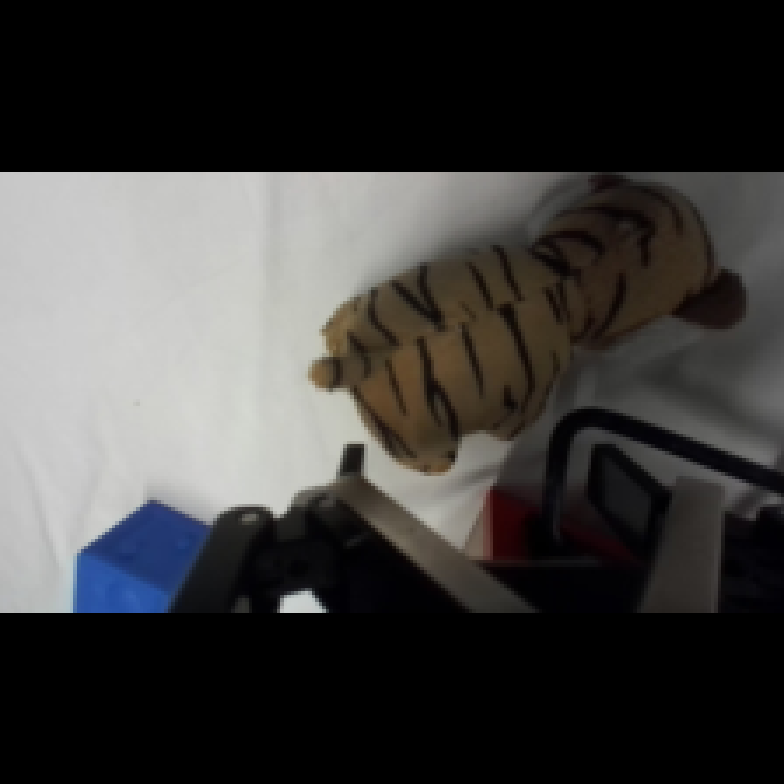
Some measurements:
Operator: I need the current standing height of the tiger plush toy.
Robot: 2.3 in
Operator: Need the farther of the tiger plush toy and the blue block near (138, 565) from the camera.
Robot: the blue block
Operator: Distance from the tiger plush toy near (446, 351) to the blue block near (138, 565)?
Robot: 8.2 in
